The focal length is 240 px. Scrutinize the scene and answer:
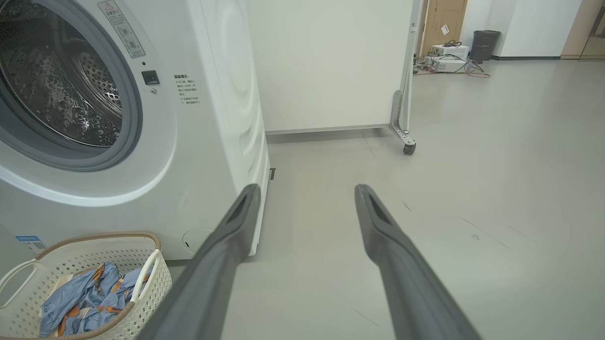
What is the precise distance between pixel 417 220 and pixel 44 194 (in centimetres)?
91.0

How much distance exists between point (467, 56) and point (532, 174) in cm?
221.5

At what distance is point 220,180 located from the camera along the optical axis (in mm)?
464

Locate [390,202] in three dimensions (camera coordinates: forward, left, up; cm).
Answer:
(77.5, -28.3, -10.4)

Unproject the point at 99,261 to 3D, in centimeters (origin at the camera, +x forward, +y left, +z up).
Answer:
(52.8, 47.9, -21.6)

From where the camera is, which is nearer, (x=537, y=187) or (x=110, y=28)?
(x=110, y=28)

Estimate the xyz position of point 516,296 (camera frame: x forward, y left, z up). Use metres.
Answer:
(0.489, -0.464, -0.273)

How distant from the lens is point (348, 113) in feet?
3.534

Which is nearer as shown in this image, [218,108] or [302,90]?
[218,108]

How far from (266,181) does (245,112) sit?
11.66 inches

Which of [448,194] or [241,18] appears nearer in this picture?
[241,18]

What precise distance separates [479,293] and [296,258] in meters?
0.421

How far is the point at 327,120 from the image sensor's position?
108.7 centimetres

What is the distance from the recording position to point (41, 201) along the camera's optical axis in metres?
0.467

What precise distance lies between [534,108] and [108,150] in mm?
1990

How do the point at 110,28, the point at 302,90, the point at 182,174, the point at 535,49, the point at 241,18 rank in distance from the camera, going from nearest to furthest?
the point at 110,28, the point at 182,174, the point at 241,18, the point at 302,90, the point at 535,49

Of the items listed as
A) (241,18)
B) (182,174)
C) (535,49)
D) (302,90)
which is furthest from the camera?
(535,49)

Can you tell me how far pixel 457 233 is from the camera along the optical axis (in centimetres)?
64.8

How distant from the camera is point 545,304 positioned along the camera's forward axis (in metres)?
0.468

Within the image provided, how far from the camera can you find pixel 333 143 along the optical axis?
45.42 inches

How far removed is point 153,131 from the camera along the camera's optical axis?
0.427m

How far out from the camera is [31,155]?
0.432m

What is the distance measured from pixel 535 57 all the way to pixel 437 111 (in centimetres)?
213.1
